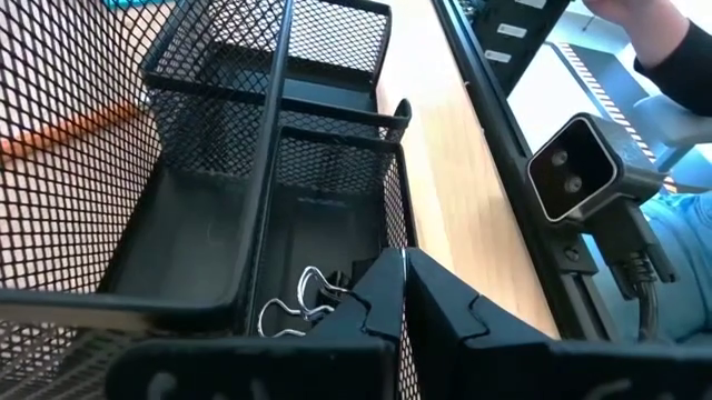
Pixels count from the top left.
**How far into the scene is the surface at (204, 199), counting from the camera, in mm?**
165 mm.

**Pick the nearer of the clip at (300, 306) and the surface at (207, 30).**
The clip at (300, 306).

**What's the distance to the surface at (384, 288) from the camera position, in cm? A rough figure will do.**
8 cm.

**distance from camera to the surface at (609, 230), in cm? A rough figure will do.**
17 cm.

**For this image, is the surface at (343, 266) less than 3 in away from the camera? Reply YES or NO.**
NO.

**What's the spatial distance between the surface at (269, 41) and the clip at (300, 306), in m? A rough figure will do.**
0.16 m.

